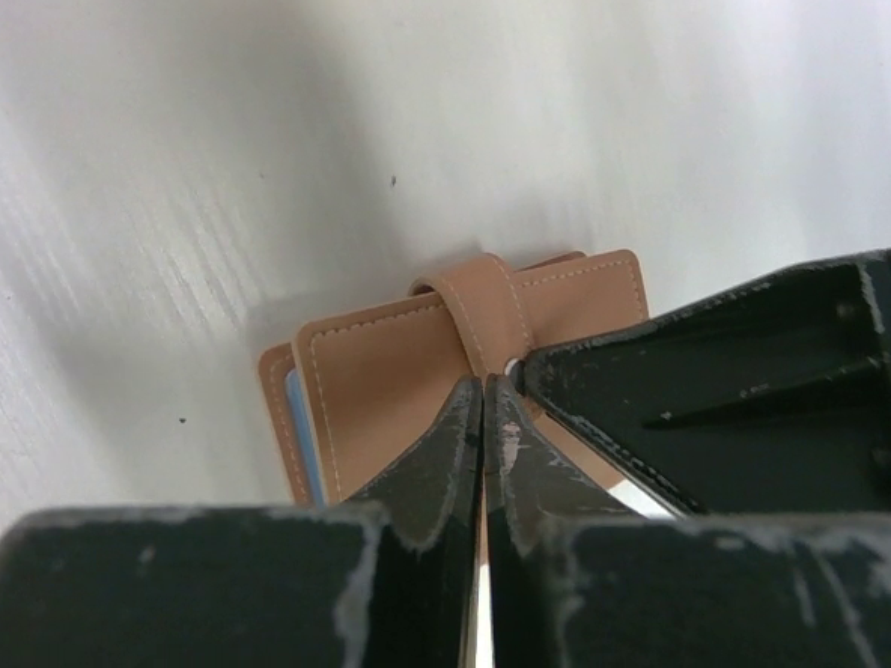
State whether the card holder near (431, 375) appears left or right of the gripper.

Left.

